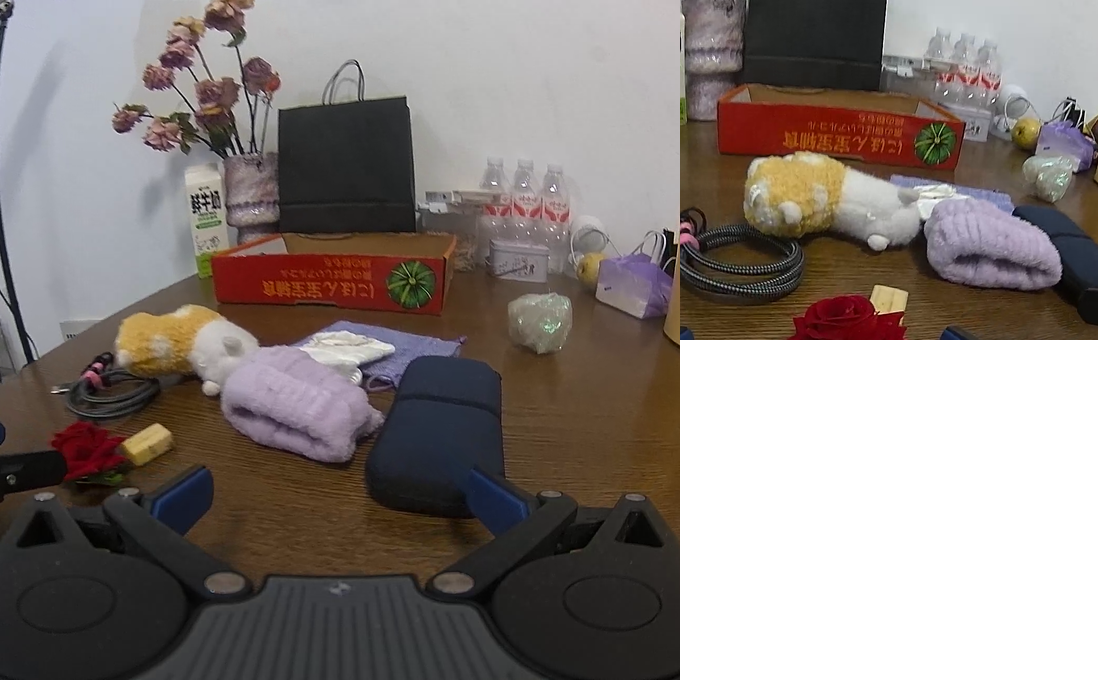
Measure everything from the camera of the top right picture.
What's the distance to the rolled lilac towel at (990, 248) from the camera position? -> roughly 247 millimetres
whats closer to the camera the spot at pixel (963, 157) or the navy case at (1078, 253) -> the navy case at (1078, 253)
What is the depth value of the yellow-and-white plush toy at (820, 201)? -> roughly 256 millimetres
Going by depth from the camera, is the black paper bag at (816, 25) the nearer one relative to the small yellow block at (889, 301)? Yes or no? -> no
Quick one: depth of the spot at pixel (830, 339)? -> roughly 151 millimetres
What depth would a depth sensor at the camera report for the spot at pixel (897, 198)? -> roughly 283 millimetres
